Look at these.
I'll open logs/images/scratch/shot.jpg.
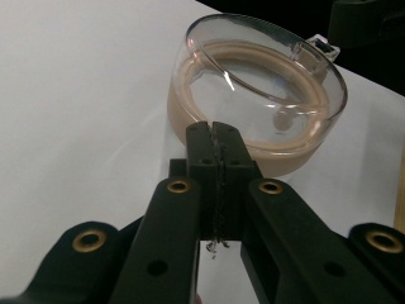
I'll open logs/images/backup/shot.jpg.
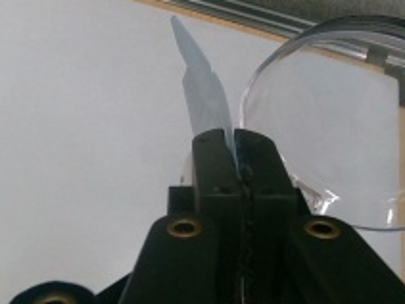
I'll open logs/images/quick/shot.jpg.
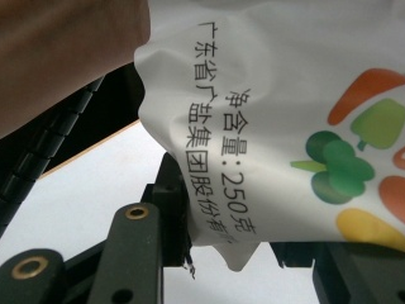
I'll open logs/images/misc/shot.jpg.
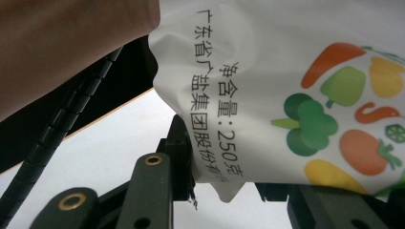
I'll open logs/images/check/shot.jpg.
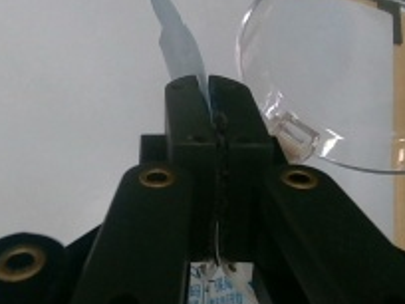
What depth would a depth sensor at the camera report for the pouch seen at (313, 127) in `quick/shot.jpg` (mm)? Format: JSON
{"estimate_mm": 64}
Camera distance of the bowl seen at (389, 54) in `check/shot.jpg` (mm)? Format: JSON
{"estimate_mm": 336}
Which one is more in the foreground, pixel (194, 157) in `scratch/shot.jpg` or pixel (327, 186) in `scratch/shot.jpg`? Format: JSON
{"estimate": "pixel (194, 157) in `scratch/shot.jpg`"}
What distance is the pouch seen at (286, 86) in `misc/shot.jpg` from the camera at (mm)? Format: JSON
{"estimate_mm": 62}
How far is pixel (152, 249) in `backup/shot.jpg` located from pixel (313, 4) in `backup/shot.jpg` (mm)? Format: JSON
{"estimate_mm": 1389}
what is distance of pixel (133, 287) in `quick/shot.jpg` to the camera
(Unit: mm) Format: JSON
{"estimate_mm": 51}
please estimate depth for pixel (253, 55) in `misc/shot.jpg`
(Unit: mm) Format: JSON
{"estimate_mm": 64}
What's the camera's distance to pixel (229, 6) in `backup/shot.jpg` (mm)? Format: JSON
{"estimate_mm": 1248}
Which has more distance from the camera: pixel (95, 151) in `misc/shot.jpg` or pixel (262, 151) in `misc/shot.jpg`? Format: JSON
{"estimate": "pixel (95, 151) in `misc/shot.jpg`"}
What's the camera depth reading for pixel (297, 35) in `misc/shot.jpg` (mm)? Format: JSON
{"estimate_mm": 61}
